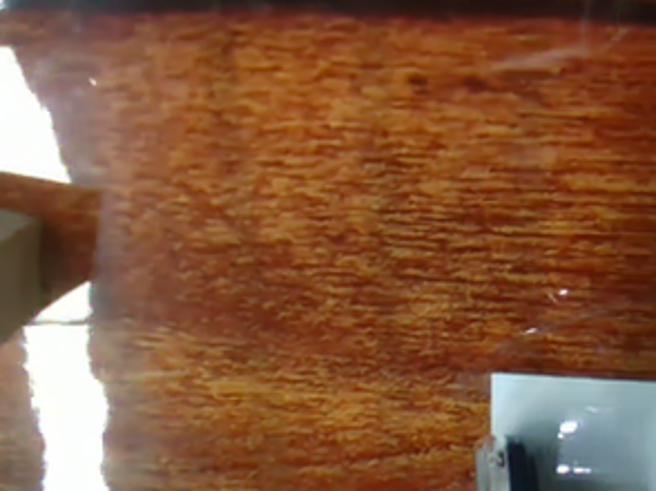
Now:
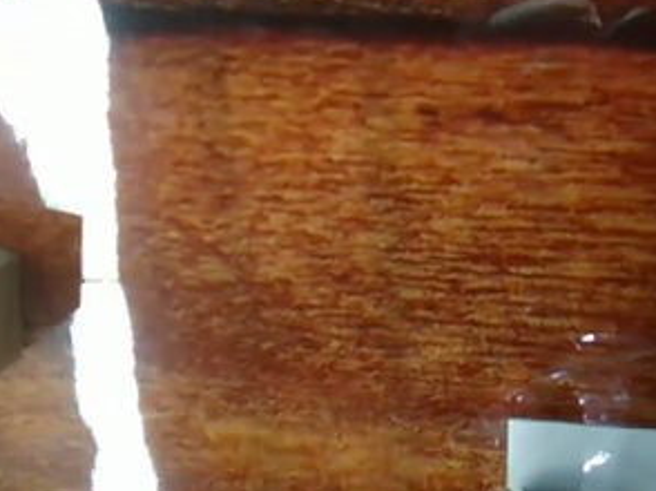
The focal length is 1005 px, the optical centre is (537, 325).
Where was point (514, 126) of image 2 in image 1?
[495, 93]
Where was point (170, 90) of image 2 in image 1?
[182, 63]
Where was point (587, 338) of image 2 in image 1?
[564, 292]
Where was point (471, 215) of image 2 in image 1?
[457, 177]
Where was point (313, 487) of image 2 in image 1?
[310, 442]
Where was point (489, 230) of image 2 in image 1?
[474, 192]
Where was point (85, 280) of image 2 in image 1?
[100, 243]
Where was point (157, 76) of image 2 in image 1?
[170, 51]
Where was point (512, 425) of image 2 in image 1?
[495, 378]
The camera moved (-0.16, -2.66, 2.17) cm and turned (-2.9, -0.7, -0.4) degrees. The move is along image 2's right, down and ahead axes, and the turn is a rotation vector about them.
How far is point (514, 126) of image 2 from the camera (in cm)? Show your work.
In image 1: (495, 93)
Lens distortion: small
Corrected for the turn = (495, 93) rotated by (2.9, 0.7, 0.4) degrees = (509, 39)
Disparity in y = 39 − 126 = -87 px
Pixels from centre = 39 − 325 = -286 px
Depth = (focal length × move down − pixels from centre × move ahead) ÷ disparity = (1005 × (-2.66) − (-286) × 2.17) ÷ (-87) = (-2673.3 − (-620.62)) ÷ (-87) = -2052.68 ÷ (-87) = 23.6 cm
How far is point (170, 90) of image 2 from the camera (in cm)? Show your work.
In image 1: (182, 63)
Lens distortion: small
Corrected for the turn = (182, 63) rotated by (2.9, 0.7, 0.4) degrees = (193, 7)
Disparity in y = 7 − 90 = -83 px
Pixels from centre = 7 − 325 = -318 px
Depth = (focal length × move down − pixels from centre × move ahead) ÷ disparity = (1005 × (-2.66) − (-318) × 2.17) ÷ (-83) = (-2673.3 − (-690.06)) ÷ (-83) = -1983.24 ÷ (-83) = 23.9 cm
